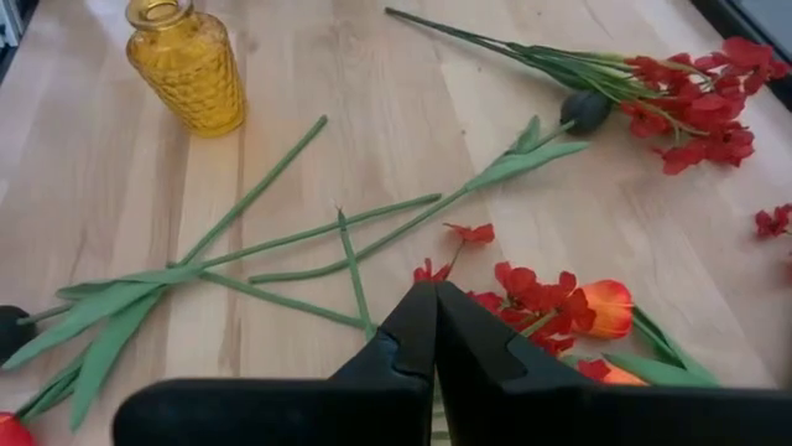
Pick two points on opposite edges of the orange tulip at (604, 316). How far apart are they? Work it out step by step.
Real size: about 3.6 cm
Edge pixels: (600, 337), (612, 281)
Size in the image = sqrt((612 - 600)^2 + (337 - 281)^2) = 57 px
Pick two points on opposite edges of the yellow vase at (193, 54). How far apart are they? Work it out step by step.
Real size: about 6.9 cm
Edge pixels: (154, 88), (225, 28)
Size in the image = sqrt((225 - 154)^2 + (88 - 28)^2) = 93 px
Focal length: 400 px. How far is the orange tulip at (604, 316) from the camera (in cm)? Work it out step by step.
Depth = focal length * real size / size in the image = 400 * 3.6 / 57 = 25.3 cm
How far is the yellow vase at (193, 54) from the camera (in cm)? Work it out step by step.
Depth = focal length * real size / size in the image = 400 * 6.9 / 93 = 29.7 cm
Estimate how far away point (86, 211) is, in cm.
30.9
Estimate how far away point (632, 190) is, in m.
0.317
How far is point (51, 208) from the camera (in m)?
0.311
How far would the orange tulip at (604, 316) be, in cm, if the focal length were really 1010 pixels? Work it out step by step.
Depth = focal length * real size / size in the image = 1010 * 3.6 / 57 = 63.8 cm
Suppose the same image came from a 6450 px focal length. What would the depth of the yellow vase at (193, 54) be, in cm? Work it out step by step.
Depth = focal length * real size / size in the image = 6450 * 6.9 / 93 = 478.5 cm
